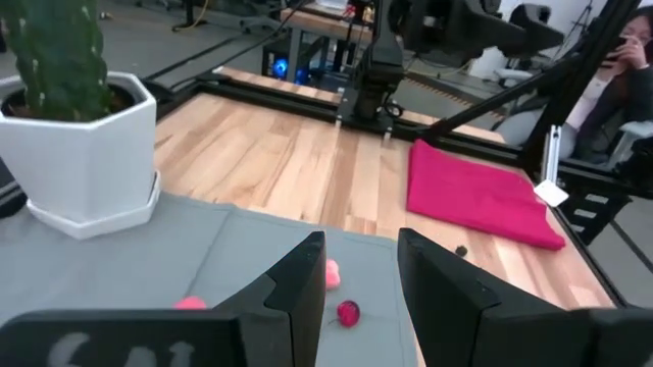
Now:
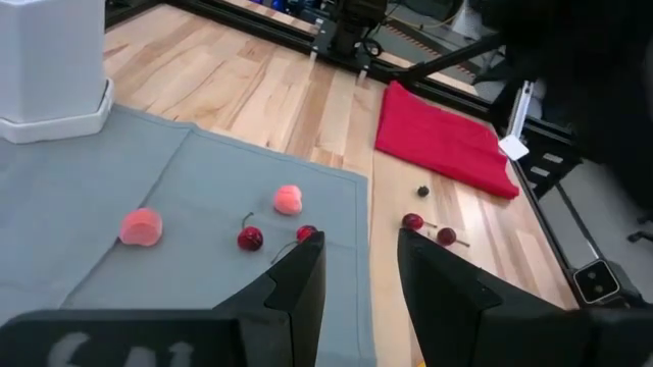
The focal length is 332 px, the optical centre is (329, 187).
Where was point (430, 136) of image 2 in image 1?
[461, 191]
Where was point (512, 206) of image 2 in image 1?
[560, 258]
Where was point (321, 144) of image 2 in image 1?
[354, 211]
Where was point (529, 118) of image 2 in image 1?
[562, 161]
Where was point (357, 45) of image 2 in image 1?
[379, 109]
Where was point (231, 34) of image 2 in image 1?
[261, 113]
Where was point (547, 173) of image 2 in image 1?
[594, 215]
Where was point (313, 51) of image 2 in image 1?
[338, 120]
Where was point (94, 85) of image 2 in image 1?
[144, 180]
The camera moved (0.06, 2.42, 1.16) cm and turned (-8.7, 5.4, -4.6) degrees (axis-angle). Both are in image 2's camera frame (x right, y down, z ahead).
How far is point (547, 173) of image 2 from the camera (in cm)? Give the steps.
Match in image 1: (594, 215)
Lens distortion: small
Without the rotation = (594, 215) rotated by (8.7, -5.4, 4.6) degrees = (544, 183)
Parallax in y = 183 - 173 = 10 px
Pixels from centre = 183 - 187 = -4 px
Depth = (focal length * move down - pixels from centre * move ahead) / parallax = (332 * 2.42 - (-4) * 1.16) / 10 = (803.44 - (-4.64)) / 10 = 808.08 / 10 = 80.8 cm
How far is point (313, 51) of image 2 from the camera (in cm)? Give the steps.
Match in image 1: (338, 120)
Lens distortion: small
Without the rotation = (338, 120) rotated by (8.7, -5.4, 4.6) degrees = (314, 65)
Parallax in y = 65 - 51 = 14 px
Pixels from centre = 65 - 187 = -122 px
Depth = (focal length * move down - pixels from centre * move ahead) / parallax = (332 * 2.42 - (-122) * 1.16) / 14 = (803.44 - (-141.52)) / 14 = 944.96 / 14 = 67.5 cm
